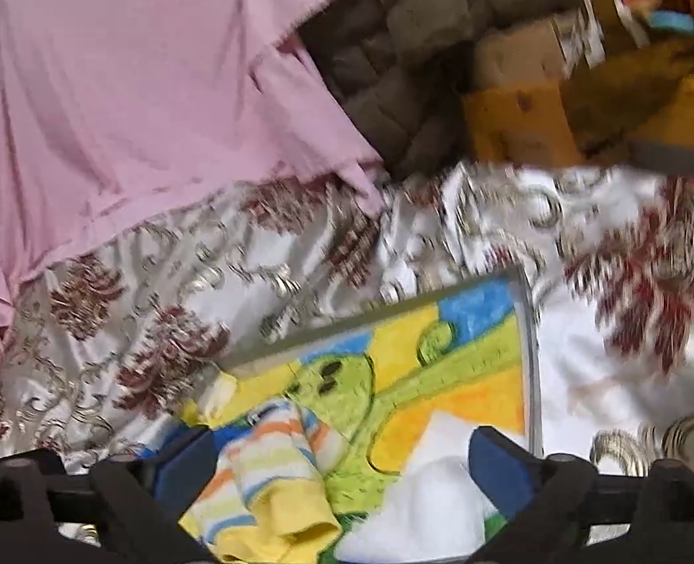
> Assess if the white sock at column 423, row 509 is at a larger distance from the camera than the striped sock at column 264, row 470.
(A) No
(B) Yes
(A) No
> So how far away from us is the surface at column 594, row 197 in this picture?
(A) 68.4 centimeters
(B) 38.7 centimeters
(B) 38.7 centimeters
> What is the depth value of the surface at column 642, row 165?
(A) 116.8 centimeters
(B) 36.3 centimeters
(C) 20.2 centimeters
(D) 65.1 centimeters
(B) 36.3 centimeters
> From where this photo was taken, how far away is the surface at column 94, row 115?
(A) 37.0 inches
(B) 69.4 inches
(A) 37.0 inches
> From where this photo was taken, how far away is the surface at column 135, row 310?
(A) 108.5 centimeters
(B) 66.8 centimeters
(B) 66.8 centimeters
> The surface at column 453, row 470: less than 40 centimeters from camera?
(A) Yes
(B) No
(A) Yes
